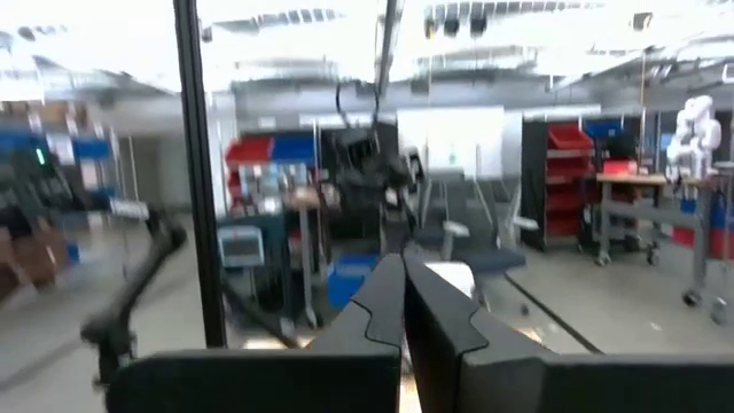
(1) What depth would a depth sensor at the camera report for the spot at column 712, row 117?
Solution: 2.56 m.
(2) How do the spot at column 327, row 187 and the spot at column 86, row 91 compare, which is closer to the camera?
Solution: The spot at column 327, row 187.
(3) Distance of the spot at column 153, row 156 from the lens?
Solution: 4.40 m.
